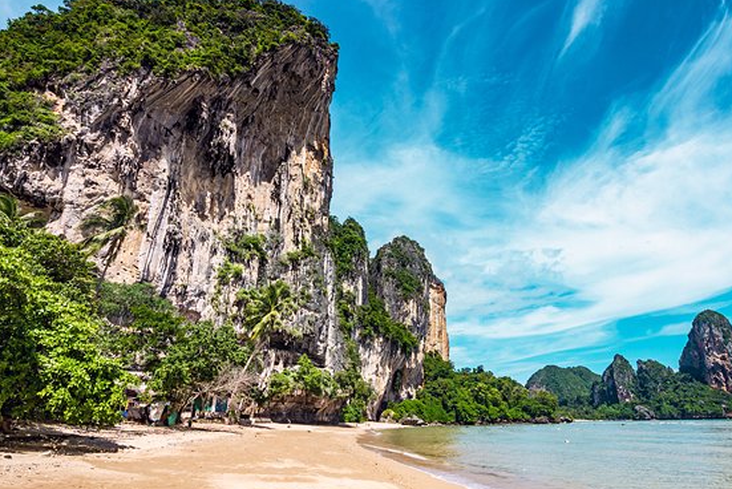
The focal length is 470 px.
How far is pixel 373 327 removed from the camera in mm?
76409

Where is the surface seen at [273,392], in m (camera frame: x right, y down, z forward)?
(-8.65, 13.79, 44.16)

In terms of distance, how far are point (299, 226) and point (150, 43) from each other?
80.6 ft

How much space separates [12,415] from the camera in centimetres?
1218

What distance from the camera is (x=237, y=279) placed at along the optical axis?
44.7 metres

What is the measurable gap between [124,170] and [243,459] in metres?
28.9

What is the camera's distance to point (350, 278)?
76.2 meters

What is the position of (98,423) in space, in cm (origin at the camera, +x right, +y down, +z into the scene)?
(-710, 475, 1274)

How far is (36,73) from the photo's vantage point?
3597 centimetres

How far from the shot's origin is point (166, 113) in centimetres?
4140

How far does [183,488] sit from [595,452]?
29.2m

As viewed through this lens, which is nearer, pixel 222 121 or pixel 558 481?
pixel 558 481

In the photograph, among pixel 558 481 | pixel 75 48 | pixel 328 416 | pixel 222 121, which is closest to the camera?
pixel 558 481

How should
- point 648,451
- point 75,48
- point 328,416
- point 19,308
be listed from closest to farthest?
1. point 19,308
2. point 648,451
3. point 75,48
4. point 328,416

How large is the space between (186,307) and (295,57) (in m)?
30.2

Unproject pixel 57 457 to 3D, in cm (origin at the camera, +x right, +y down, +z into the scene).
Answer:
(-730, 506, 1138)

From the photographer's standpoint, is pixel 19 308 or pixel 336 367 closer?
pixel 19 308

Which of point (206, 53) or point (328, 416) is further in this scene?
point (328, 416)

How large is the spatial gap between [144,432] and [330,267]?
142 feet

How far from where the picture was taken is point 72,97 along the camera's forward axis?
1433 inches

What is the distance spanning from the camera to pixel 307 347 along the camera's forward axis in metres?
55.0

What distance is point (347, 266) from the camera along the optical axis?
248 feet

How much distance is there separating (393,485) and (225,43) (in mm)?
45423
